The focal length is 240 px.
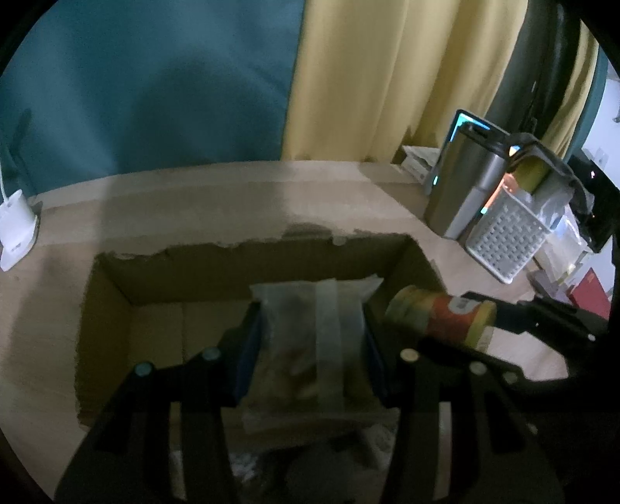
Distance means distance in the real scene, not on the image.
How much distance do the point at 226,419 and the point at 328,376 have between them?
0.102 m

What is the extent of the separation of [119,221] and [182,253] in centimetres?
19.6

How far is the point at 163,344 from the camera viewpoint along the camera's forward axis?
0.512 ft

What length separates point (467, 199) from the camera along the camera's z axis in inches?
10.07

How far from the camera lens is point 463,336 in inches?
3.67

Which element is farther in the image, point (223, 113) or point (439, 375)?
point (223, 113)

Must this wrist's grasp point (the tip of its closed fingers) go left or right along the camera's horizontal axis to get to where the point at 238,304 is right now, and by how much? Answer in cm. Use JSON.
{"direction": "left", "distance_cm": 5.9}

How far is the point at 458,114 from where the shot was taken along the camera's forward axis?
315 millimetres

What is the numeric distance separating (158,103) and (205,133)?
94mm

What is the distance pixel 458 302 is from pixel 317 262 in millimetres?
106

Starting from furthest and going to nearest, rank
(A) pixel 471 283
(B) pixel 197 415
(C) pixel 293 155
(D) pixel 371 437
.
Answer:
1. (C) pixel 293 155
2. (A) pixel 471 283
3. (D) pixel 371 437
4. (B) pixel 197 415

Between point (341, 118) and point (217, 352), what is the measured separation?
0.379m

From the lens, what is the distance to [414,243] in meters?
0.187

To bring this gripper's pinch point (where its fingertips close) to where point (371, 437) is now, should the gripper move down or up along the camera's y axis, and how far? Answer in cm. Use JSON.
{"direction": "down", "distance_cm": 9.1}

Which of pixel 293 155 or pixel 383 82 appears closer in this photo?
pixel 383 82

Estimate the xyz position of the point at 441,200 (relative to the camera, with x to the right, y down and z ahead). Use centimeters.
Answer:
(18.5, -6.9, 28.7)

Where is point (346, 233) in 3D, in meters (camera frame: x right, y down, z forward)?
(0.047, -0.021, 0.287)

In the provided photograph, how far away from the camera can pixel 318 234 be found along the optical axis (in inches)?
10.93

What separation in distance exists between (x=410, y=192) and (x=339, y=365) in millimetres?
374

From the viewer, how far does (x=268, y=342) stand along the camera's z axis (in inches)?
3.93

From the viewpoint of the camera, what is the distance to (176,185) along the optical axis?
1.000 ft

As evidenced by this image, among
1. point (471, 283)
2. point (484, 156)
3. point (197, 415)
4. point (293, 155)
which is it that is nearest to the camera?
point (197, 415)

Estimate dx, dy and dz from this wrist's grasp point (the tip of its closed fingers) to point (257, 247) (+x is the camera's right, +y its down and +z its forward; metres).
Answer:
(-0.034, -0.037, 0.028)

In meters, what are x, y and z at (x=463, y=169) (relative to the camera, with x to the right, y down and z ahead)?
(0.193, -0.101, 0.238)

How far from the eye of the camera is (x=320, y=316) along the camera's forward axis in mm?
103

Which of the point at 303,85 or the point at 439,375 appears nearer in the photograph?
the point at 439,375

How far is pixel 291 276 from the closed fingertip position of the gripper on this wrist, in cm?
5.8
